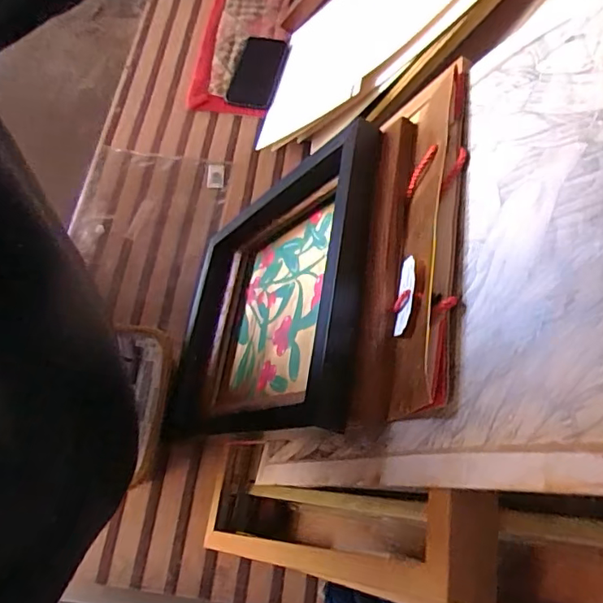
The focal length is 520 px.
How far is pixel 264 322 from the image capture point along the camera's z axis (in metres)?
0.660

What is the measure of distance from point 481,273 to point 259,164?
563 mm

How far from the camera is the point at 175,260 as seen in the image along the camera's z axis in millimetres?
780

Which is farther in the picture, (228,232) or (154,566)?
(228,232)

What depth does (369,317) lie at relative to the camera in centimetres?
43.4

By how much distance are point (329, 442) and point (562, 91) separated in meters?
0.330

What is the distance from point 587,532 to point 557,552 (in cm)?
5.4

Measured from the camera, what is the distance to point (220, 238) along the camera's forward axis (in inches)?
29.20

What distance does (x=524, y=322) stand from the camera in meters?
0.309

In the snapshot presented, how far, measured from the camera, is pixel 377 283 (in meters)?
0.445

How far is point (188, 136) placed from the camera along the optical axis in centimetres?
86.6

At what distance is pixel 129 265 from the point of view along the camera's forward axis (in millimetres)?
779

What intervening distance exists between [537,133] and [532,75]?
5.5cm

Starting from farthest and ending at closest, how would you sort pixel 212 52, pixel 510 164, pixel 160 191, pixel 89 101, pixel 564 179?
1. pixel 89 101
2. pixel 212 52
3. pixel 160 191
4. pixel 510 164
5. pixel 564 179

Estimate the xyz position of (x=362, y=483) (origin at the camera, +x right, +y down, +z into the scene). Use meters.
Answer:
(0.047, 0.140, 0.402)

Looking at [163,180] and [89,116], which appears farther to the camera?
[89,116]

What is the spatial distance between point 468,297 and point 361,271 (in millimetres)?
129

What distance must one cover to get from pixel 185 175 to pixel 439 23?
1.426ft

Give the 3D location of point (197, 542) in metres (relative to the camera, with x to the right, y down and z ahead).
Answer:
(-0.124, 0.287, 0.624)

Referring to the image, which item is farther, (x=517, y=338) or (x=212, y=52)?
(x=212, y=52)

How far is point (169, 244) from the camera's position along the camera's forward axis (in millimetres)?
794

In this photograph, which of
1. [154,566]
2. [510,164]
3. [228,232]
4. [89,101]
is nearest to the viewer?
[510,164]

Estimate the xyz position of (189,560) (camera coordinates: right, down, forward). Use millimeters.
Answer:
(-132, 305, 617)
